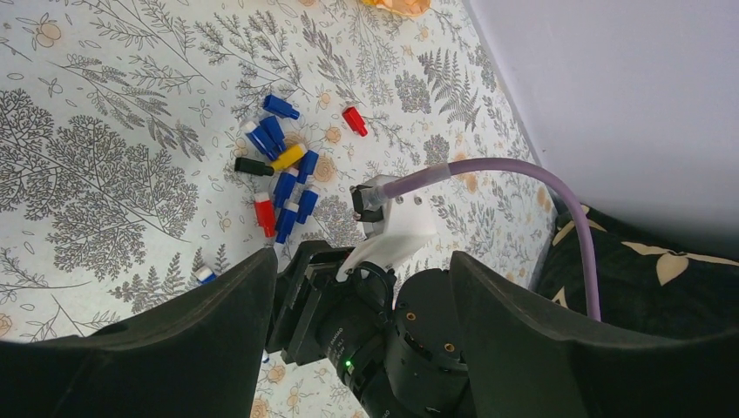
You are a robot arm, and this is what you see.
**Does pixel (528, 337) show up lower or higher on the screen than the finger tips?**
Lower.

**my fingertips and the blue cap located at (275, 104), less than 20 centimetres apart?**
No.

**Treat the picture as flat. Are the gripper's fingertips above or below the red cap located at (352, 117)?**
Below.

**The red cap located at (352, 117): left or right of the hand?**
left

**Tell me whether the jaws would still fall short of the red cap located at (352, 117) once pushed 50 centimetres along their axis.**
No.

